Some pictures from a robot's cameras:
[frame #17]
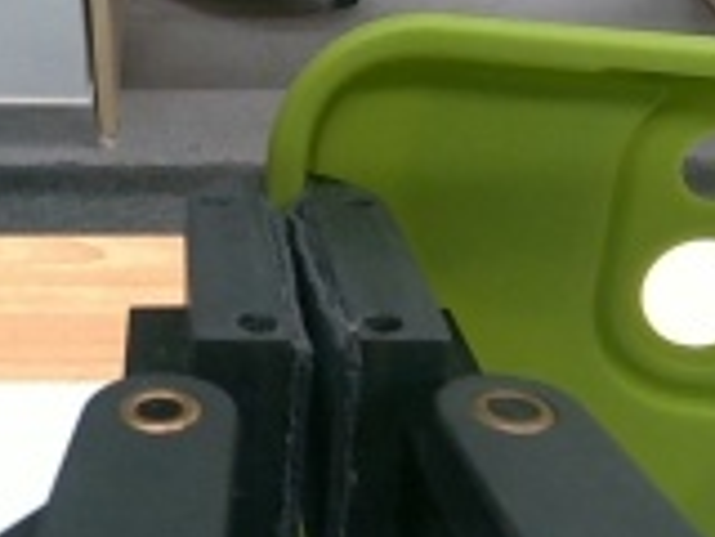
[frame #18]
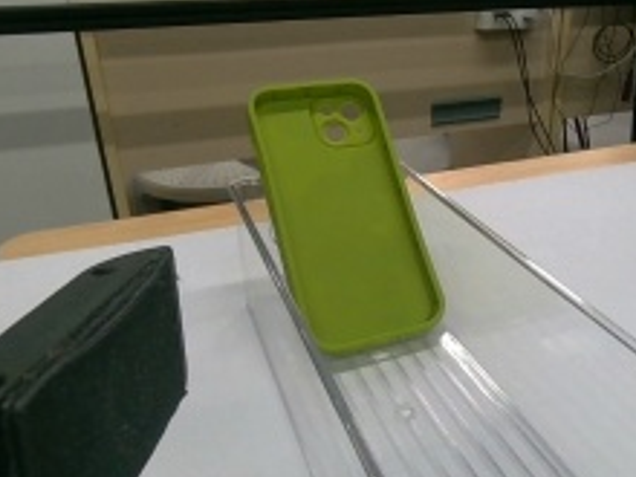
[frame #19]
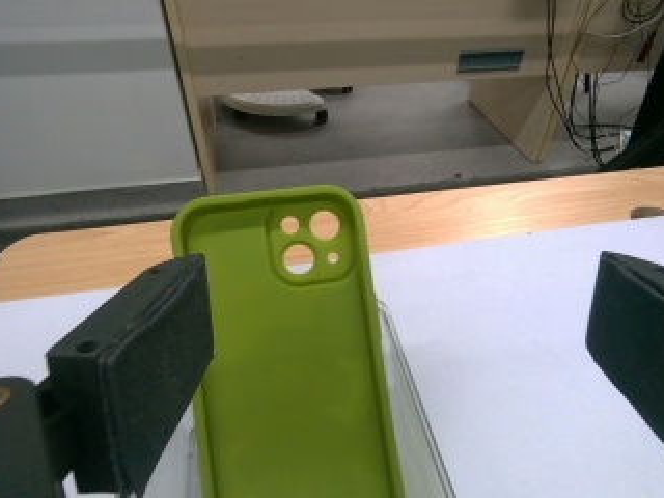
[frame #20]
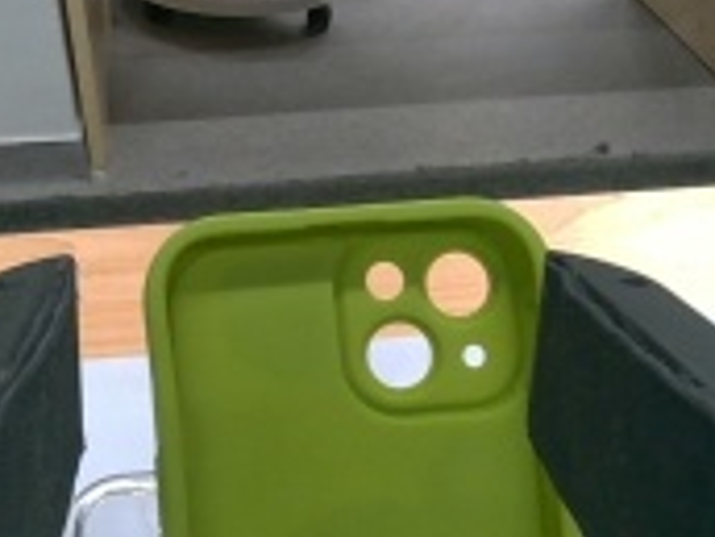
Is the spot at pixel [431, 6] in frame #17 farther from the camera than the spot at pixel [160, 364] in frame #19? yes
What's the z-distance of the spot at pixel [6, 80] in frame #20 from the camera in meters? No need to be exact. 1.3 m
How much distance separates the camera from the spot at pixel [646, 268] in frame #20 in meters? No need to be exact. 0.4 m
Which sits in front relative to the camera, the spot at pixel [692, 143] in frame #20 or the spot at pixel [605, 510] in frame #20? the spot at pixel [605, 510] in frame #20
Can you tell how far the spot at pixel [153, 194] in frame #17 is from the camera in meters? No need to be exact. 1.4 m
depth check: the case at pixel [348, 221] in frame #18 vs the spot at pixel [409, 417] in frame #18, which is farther the case at pixel [348, 221] in frame #18
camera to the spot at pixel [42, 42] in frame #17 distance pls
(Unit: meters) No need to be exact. 1.3 m
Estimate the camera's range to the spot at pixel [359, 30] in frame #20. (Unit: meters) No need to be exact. 1.9 m
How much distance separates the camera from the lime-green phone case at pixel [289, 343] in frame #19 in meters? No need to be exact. 0.2 m
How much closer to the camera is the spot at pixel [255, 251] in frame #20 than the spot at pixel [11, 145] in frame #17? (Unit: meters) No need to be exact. 1.3 m
